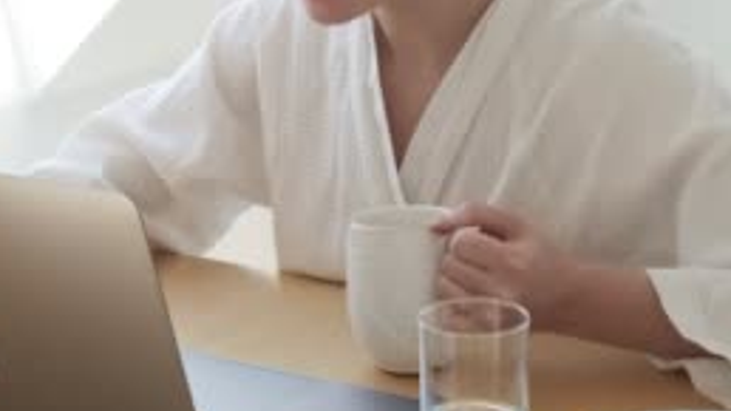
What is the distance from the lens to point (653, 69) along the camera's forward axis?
1504mm

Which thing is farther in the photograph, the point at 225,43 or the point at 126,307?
the point at 225,43

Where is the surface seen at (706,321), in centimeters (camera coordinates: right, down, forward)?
(24, 8, 136)

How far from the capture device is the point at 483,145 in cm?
157

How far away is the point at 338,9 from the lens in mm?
1513

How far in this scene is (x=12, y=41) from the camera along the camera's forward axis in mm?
3393

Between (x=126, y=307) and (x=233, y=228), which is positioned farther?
(x=233, y=228)

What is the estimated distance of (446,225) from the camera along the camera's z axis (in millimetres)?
1365

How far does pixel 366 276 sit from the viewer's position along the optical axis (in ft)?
4.52

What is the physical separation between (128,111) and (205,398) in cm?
46

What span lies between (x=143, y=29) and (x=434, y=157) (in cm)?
199

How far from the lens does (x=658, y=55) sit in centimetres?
151

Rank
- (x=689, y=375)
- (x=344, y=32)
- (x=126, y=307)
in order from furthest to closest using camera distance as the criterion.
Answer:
(x=344, y=32) > (x=689, y=375) > (x=126, y=307)

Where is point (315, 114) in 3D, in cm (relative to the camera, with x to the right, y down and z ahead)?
(-4, -8, 169)

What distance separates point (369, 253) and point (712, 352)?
0.81 feet

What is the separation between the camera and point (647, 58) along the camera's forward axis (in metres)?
1.51

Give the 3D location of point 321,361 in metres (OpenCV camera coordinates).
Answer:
(-0.03, 0.12, 1.47)

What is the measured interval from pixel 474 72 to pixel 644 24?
0.46 feet

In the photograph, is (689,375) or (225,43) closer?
(689,375)

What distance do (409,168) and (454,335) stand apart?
48cm

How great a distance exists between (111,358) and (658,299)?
0.45 m

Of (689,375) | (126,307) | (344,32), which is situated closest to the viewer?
(126,307)

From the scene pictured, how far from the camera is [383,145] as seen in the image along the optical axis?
1608mm
